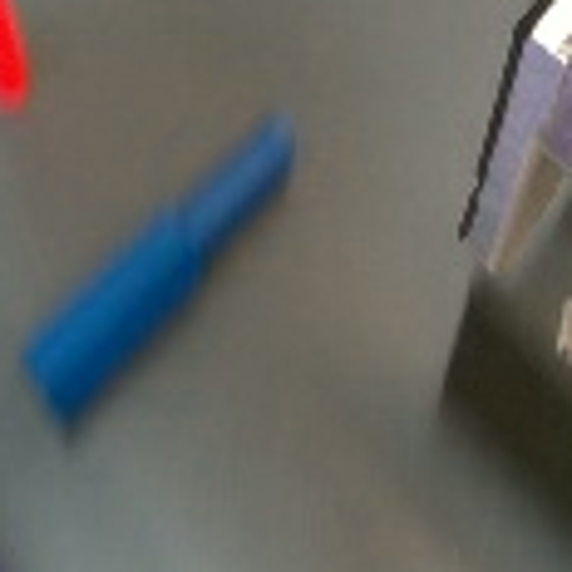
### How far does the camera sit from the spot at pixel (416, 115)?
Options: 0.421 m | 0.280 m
0.280 m

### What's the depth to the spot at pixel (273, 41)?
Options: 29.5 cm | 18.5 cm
29.5 cm

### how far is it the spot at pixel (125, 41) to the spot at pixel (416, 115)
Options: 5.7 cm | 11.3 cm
11.3 cm

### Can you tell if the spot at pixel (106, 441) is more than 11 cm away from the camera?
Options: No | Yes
Yes

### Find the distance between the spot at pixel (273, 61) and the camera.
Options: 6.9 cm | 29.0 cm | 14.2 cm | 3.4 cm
29.0 cm

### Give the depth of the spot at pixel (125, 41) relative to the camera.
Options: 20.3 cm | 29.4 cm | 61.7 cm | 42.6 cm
29.4 cm

